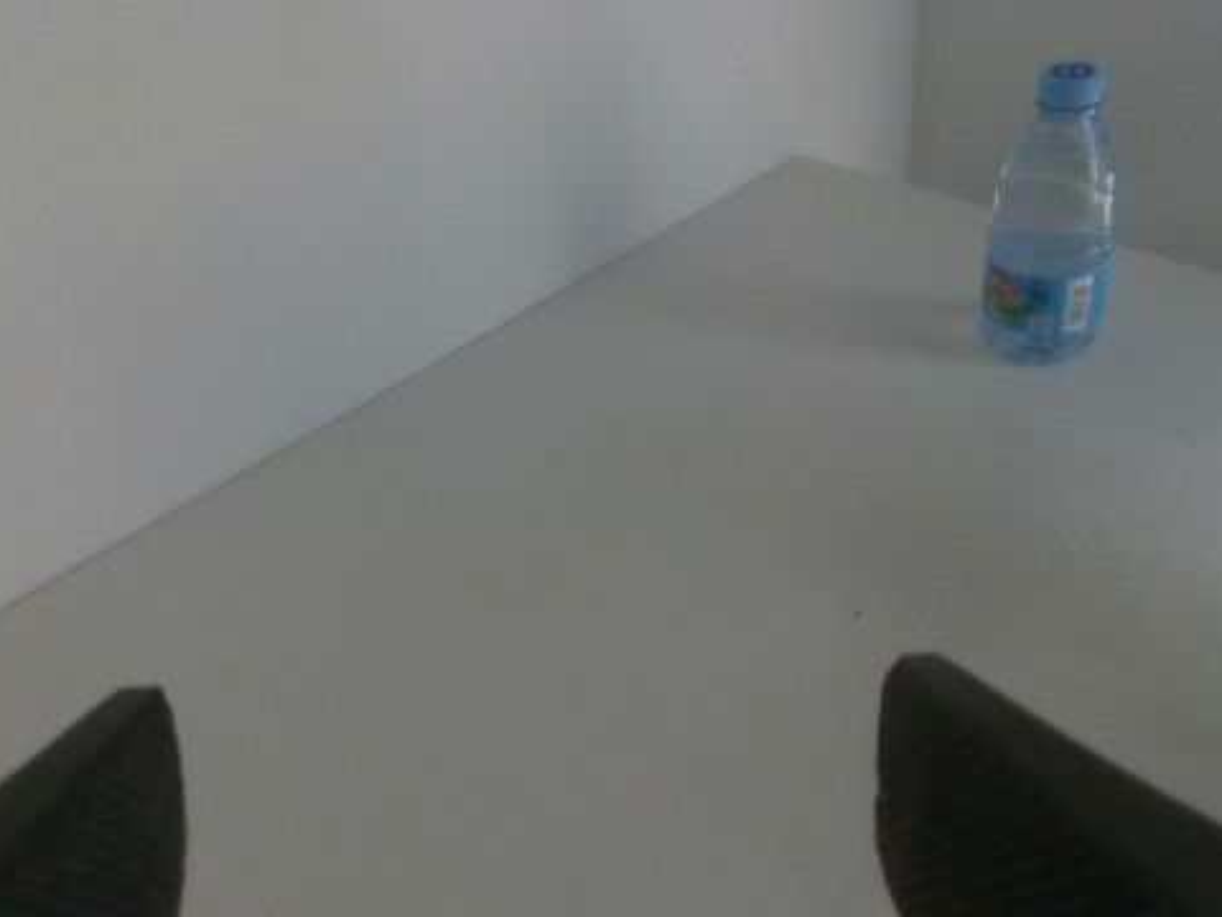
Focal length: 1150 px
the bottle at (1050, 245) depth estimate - 617 mm
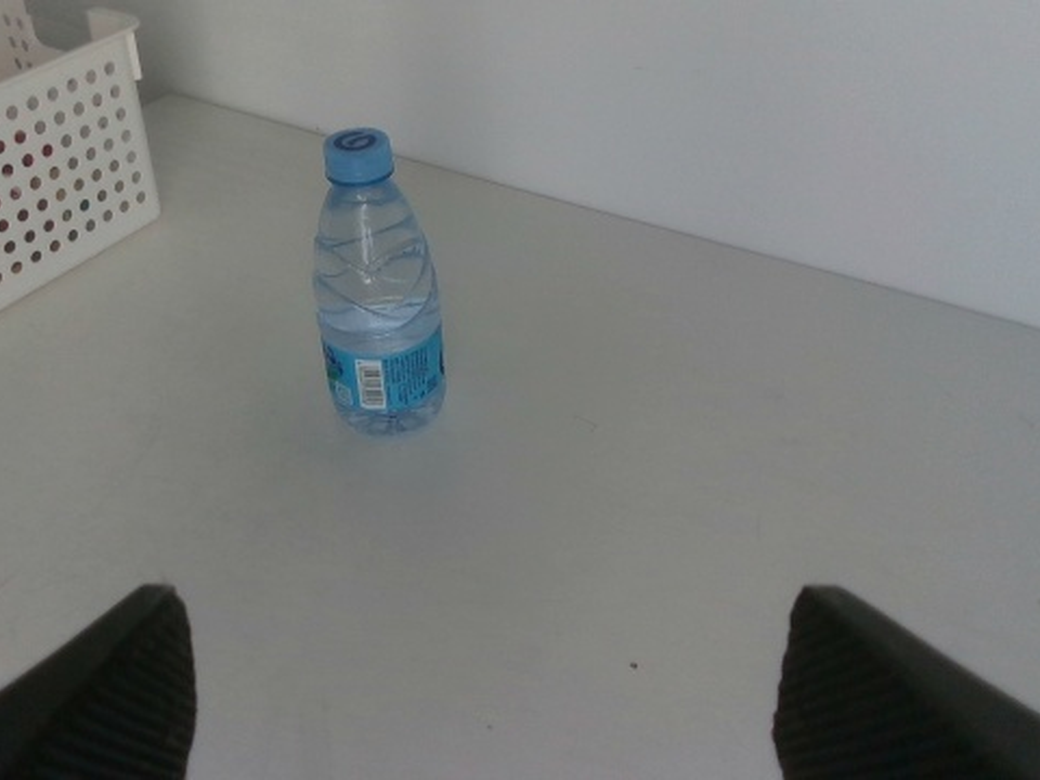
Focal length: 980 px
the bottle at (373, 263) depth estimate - 475 mm
